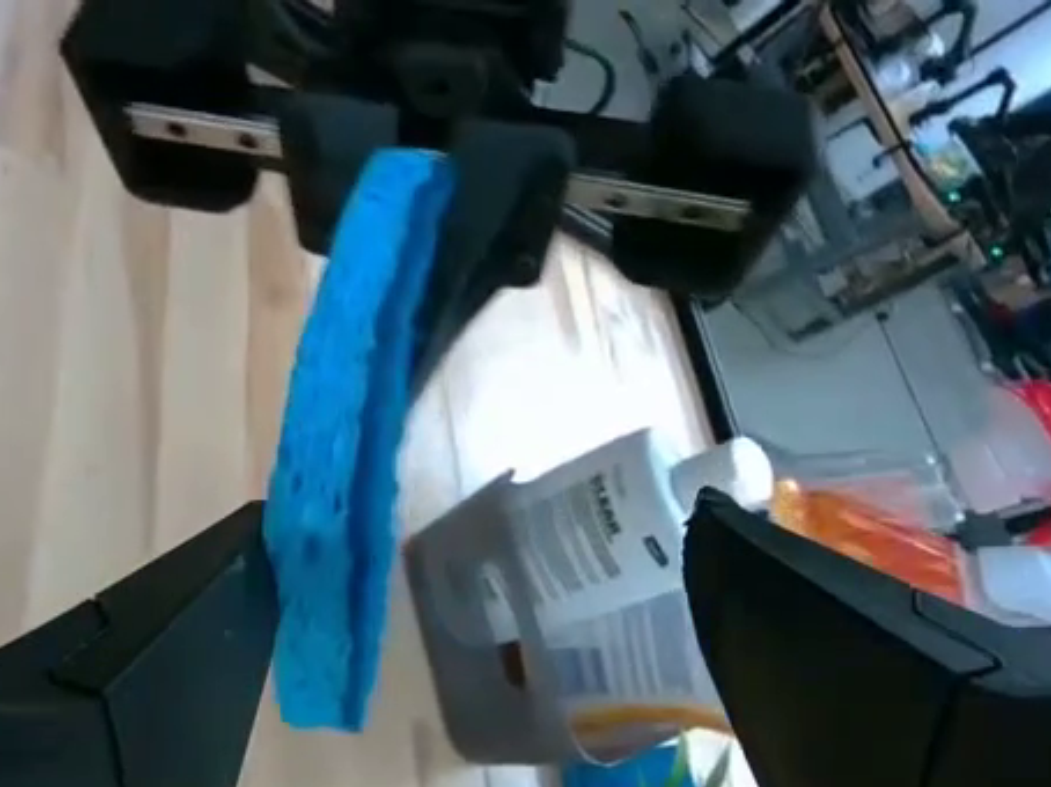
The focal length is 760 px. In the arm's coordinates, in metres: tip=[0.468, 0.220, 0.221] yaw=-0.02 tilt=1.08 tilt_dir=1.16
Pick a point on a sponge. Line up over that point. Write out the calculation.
Sponge: pixel (343, 440)
Going straight down, the gripper lands at: (70, 760)
Error right in the picture ≈ -0.024 m (measured parallel to the ground, though from here the point appears right of the landing spot)
Error up in the picture ≈ 0.010 m
Picture right, in the arm's axes = (cos(yaw), sin(yaw)) = (cos(-0.02), sin(-0.02)) = (1.000, -0.020)
Picture up, in the arm's axes = (-sin(yaw), cos(yaw)) = (0.020, 1.000)
Move = error right × picture right + error up × picture up = -0.024 × (1.000, -0.020) + 0.010 × (0.020, 1.000) = (-0.024, 0.010) m
Goal = tip + move = (0.468, 0.220) + (-0.024, 0.010) = (0.444, 0.230) m
Distance to move = √((-0.024)² + 0.010²) = 0.026 m
Already lined up (within 0.02 m)? 0.026 ≥ 0.02, so no
